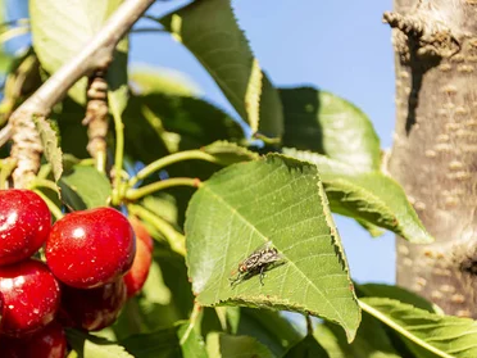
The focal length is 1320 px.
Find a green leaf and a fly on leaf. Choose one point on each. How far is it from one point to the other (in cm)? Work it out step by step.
Green leaf: pixel (277, 223), depth ~ 31.6 cm
Fly on leaf: pixel (257, 263), depth ~ 30.6 cm
Offset across the image ~ 1.1 cm
Depth offset = 31.6 - 30.6 = 1.0 cm
Total distance = sqrt(offset across the image**2 + depth offset**2) = sqrt(1.1**2 + 1.0**2) = 1.5 cm
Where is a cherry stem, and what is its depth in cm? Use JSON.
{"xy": [169, 162], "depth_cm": 37.6}
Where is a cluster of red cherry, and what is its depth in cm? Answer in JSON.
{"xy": [14, 276], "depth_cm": 30.6}
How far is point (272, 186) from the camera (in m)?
0.33
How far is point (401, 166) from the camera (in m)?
0.40
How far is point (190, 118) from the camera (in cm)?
43.5
